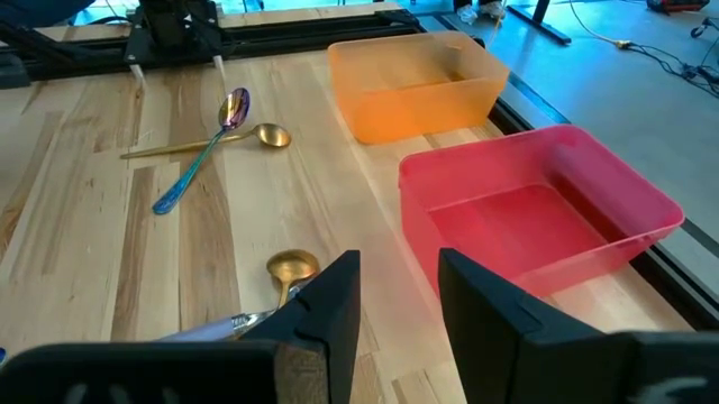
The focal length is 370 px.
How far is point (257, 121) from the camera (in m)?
0.44
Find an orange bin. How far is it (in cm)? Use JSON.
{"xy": [425, 99], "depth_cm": 38.7}
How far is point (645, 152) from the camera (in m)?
1.83
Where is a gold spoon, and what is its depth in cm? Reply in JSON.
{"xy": [293, 265], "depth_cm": 28.9}
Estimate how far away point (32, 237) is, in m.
0.31
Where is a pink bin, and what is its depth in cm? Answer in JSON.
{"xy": [530, 200], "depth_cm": 35.6}
